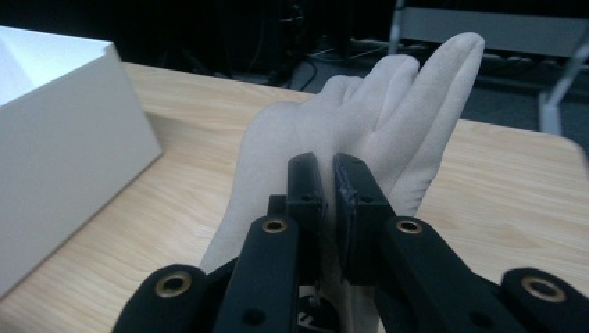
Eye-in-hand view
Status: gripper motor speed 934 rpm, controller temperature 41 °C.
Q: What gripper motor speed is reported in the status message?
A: The reported gripper motor speed is 934 rpm.
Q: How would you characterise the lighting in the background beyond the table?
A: Dim and dark.
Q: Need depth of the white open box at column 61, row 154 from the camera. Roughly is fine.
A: ~28 centimeters
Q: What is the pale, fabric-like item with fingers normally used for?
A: Covering and protecting a hand.
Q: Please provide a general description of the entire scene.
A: A black two-jawed gripper is positioned in front of a pale grey or beige glove above a light wood-grain tabletop. Part of a white box is visible on the left. The background beyond the table is dark, with some cables and a grey metal frame.
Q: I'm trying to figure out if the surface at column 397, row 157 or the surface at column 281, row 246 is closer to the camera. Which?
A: the surface at column 281, row 246
